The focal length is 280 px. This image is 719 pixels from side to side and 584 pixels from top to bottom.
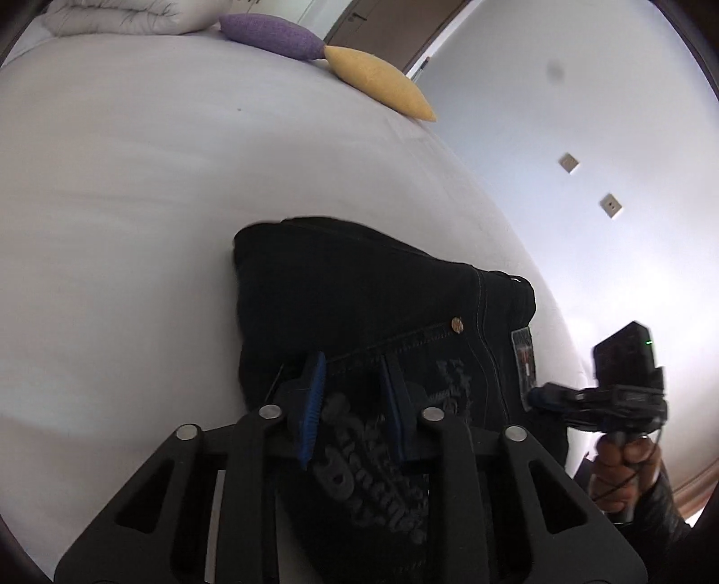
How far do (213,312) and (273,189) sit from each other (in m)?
0.146

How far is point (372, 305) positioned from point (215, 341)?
93mm

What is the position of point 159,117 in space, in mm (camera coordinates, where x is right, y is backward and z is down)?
(-225, -210, -203)

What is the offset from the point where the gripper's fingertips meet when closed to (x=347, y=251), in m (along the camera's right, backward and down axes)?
(-0.005, -0.040, -0.061)

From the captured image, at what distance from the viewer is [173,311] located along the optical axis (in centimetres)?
13.4

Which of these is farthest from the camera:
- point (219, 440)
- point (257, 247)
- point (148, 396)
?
point (257, 247)

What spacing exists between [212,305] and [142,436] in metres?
0.088

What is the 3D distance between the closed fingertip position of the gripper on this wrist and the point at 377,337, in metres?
0.029

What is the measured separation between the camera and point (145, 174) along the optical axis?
16.7cm

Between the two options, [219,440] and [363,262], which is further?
[363,262]

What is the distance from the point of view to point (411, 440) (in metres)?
0.073

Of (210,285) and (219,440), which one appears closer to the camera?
(219,440)

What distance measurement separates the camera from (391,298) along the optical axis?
171 mm

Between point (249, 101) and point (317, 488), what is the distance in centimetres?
47.6

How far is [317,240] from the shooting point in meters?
0.166

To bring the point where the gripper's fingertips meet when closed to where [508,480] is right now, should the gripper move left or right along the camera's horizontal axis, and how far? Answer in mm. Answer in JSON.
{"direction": "right", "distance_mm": 42}

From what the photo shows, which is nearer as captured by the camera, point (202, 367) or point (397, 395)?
point (397, 395)

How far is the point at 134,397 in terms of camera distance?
9.7 cm

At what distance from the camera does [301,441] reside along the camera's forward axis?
0.232 ft

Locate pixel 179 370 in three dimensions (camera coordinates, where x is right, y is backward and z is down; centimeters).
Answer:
(-9.2, -12.0, 4.0)

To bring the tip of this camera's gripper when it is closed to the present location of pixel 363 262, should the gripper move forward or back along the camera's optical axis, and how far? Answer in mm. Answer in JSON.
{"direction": "forward", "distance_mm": 41}

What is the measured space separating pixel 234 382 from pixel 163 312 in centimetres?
5.7

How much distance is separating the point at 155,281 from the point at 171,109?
0.850 ft

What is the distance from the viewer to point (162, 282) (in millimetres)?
138

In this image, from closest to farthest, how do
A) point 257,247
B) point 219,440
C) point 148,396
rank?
point 219,440 → point 148,396 → point 257,247

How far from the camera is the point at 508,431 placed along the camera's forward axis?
71mm

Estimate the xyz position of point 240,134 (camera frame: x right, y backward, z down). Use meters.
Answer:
(-0.136, -0.270, -0.189)
